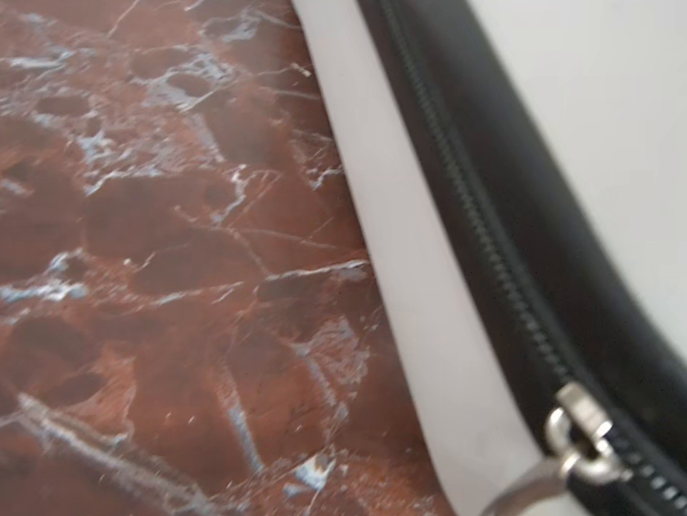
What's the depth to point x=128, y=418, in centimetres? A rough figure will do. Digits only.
17

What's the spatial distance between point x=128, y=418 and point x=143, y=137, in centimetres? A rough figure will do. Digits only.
12

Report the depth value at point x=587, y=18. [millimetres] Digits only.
65

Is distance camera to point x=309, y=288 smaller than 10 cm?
No.

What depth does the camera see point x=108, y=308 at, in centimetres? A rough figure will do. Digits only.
19

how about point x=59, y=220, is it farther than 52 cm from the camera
No.

